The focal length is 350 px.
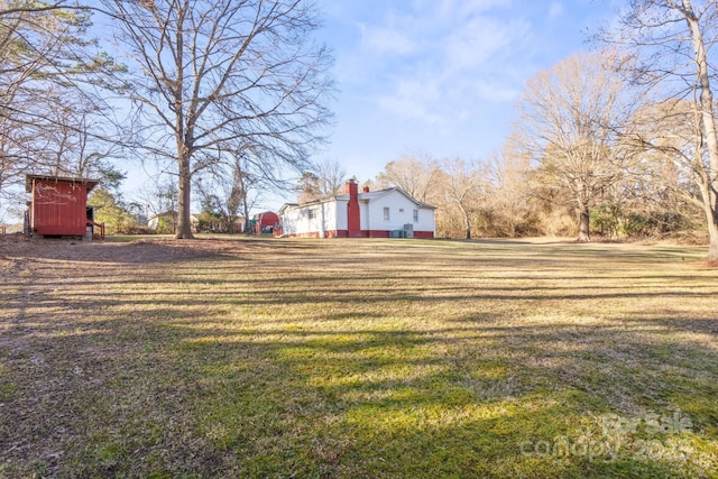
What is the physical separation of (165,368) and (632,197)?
1845 centimetres

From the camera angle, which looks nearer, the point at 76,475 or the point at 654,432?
the point at 76,475

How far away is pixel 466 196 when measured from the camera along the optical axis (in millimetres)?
35188

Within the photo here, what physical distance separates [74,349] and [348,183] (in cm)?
2302

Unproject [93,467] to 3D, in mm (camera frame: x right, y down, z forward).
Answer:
(-1313, 1127, 1753)

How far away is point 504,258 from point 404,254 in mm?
3296

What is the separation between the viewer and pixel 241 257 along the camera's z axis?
1024 centimetres

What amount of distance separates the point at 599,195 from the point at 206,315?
24.4 m

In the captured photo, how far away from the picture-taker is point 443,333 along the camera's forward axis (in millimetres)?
3730

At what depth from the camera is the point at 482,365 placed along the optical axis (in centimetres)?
293

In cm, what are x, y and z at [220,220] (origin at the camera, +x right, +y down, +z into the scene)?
(-1319, -182, 3372)

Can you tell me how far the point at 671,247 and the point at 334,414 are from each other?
22929mm

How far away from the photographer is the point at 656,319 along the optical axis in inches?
171

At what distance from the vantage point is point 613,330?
3861 millimetres

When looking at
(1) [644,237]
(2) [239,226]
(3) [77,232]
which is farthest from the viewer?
(2) [239,226]

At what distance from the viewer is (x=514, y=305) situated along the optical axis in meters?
4.97

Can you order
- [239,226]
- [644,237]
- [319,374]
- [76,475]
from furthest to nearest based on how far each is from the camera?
[239,226] > [644,237] > [319,374] > [76,475]

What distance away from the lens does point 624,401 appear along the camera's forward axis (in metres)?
2.33

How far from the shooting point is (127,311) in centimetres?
454

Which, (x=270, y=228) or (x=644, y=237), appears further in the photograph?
(x=270, y=228)

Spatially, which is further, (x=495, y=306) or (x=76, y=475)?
(x=495, y=306)

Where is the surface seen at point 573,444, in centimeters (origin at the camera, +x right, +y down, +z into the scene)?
(116, 111, 192)

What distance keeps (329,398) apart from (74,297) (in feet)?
15.9
